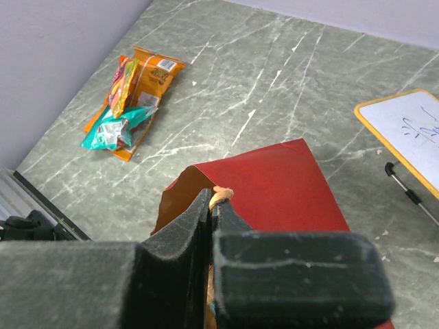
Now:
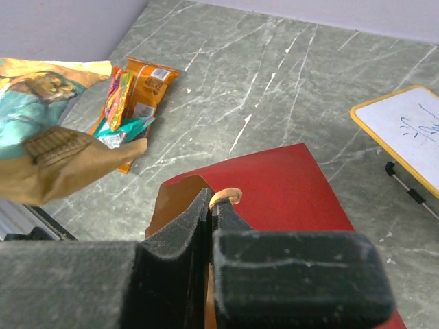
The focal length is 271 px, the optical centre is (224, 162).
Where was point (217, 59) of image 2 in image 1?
[224, 53]
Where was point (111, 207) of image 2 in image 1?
[111, 194]
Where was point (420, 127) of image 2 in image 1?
[421, 128]
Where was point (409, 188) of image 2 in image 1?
[406, 189]
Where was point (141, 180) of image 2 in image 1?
[142, 169]
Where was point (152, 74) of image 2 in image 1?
[159, 64]
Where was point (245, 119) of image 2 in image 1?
[249, 114]
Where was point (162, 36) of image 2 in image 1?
[170, 28]
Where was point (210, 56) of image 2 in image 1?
[217, 50]
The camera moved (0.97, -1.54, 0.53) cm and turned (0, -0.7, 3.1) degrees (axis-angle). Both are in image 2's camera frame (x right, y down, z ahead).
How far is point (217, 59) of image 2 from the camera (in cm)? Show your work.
Same point in image 1: (224, 53)
Lens distortion: small
Corrected for the turn = (224, 53) rotated by (0, 0.7, -3.1) degrees = (221, 53)
Shift in y = 53 - 59 = -6 px, too small to triangulate
Depth: about 67.5 cm
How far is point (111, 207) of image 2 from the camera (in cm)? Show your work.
Same point in image 1: (111, 194)
Lens distortion: small
Corrected for the turn = (111, 194) rotated by (0, 0.7, -3.1) degrees = (117, 200)
Shift in y = 200 - 207 = -7 px, too small to triangulate
Depth: about 61.3 cm
